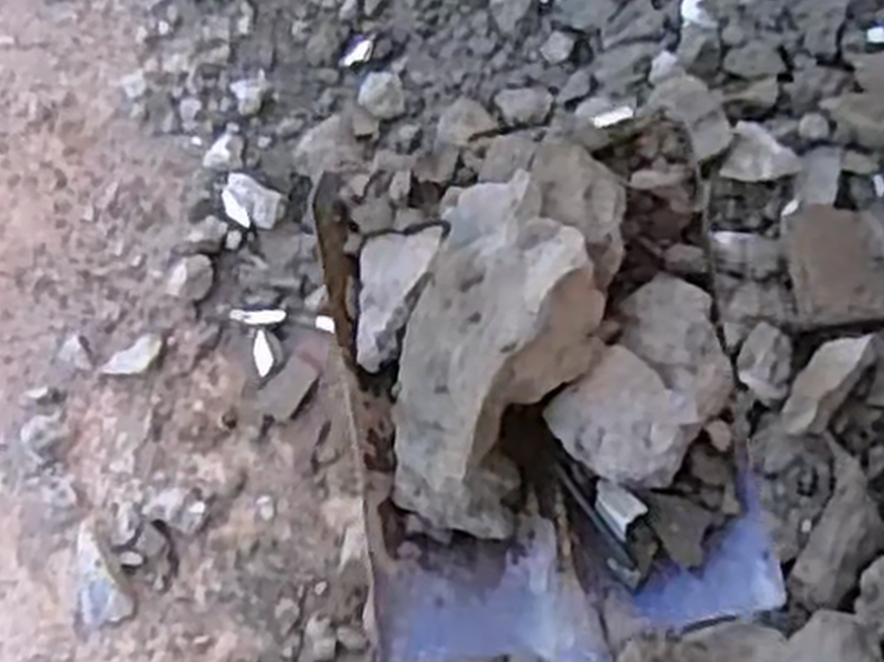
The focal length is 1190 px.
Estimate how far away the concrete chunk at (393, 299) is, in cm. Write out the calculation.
Edge pixels: (431, 226), (371, 372)
Real size ≈ 9.6 cm
Apparent size = √((431 - 371)² + (372 - 226)²) = 158 px
Distance = focal length · real size / apparent size = 1190 · 9.6 / 158 = 72.3 cm
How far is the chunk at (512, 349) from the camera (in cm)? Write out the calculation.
Edge pixels: (529, 176), (408, 512)
Real size ≈ 20.2 cm
Apparent size = √((529 - 408)² + (512 - 176)²) = 357 px
Distance = focal length · real size / apparent size = 1190 · 20.2 / 357 = 67.3 cm
